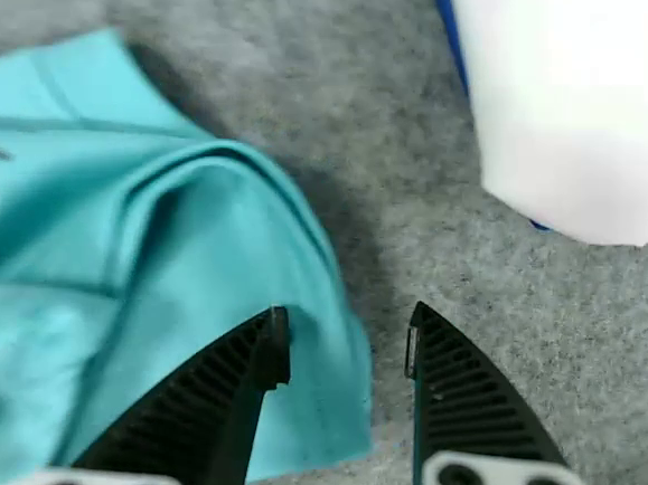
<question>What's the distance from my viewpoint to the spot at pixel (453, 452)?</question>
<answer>3.3in.</answer>
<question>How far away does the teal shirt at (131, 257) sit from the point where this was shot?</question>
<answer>5.5in.</answer>
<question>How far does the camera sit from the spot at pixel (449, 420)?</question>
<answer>3.5in.</answer>
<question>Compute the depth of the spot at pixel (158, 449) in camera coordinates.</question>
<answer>3.3in.</answer>
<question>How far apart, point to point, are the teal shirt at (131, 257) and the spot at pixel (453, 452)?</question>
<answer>3.8in.</answer>
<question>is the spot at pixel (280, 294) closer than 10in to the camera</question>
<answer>Yes.</answer>
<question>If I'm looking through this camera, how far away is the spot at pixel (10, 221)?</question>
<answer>5.2in.</answer>
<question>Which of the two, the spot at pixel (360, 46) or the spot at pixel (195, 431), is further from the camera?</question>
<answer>The spot at pixel (360, 46).</answer>
